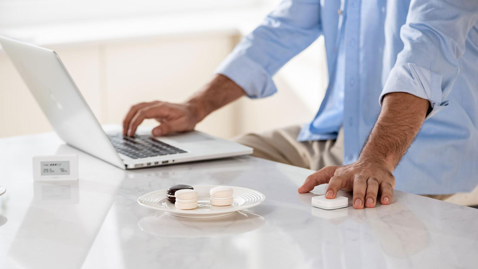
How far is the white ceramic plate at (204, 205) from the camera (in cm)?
164.1
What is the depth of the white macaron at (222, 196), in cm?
162.3
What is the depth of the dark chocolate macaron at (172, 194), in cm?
164.4
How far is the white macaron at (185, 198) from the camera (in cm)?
160.9
